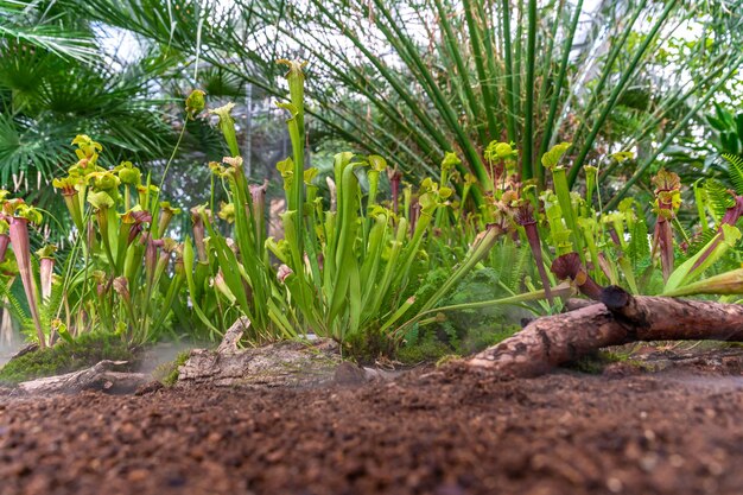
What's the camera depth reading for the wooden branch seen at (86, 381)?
1.86 m.

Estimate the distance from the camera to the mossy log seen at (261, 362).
1.80 m.

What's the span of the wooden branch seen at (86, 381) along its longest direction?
0.27 m.

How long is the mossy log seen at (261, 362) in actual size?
0.32 m.

